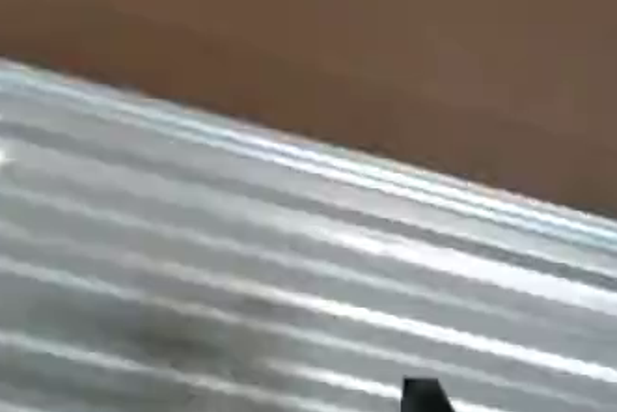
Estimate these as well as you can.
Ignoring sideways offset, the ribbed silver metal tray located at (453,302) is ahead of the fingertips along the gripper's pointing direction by 5.5 centimeters.
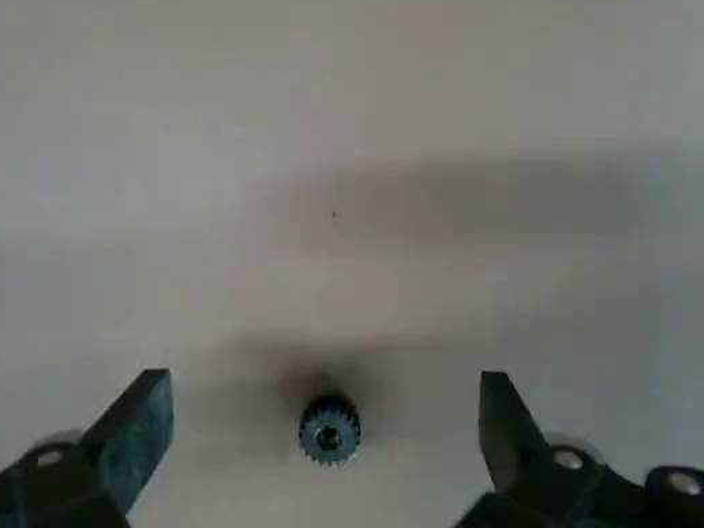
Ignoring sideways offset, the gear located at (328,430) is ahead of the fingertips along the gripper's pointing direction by 2.7 centimeters.
